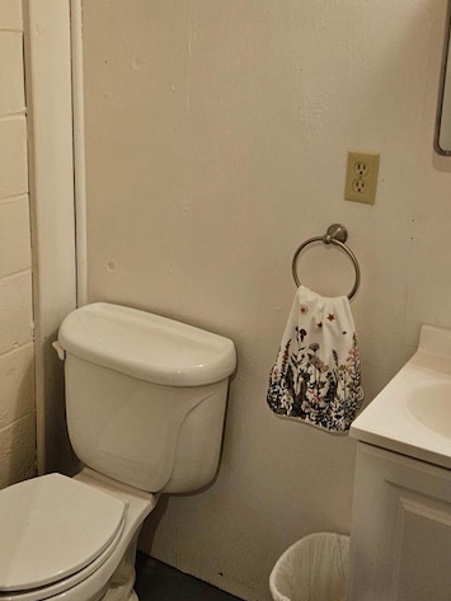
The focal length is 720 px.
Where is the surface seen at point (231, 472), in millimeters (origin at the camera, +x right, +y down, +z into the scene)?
(15, 460, 2030)

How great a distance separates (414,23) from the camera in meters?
1.46

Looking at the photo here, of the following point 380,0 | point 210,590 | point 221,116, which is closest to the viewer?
point 380,0

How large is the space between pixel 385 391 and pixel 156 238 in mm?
777

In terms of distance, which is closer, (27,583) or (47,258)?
(27,583)

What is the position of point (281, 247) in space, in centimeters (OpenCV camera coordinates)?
(14, -13, 177)

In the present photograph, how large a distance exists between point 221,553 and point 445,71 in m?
1.43

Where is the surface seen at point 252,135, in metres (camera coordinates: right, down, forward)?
(0.07, -0.40, 1.72)

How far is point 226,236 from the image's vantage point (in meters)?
1.84

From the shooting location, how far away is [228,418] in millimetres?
1988

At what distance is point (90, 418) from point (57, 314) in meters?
0.33

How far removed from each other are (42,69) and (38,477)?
3.59ft

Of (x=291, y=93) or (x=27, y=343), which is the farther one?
(x=27, y=343)

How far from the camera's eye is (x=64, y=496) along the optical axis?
1785 millimetres

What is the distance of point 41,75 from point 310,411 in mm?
1076

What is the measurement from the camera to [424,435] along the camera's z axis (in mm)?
1322

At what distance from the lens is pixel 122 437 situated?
1.89 metres

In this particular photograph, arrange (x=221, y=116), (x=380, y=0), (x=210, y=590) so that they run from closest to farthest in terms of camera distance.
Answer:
(x=380, y=0), (x=221, y=116), (x=210, y=590)

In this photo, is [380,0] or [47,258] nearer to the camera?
[380,0]

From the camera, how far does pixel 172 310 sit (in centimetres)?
199

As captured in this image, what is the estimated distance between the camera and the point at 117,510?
1.75 m

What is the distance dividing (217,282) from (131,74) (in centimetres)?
59

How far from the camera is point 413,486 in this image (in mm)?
1324
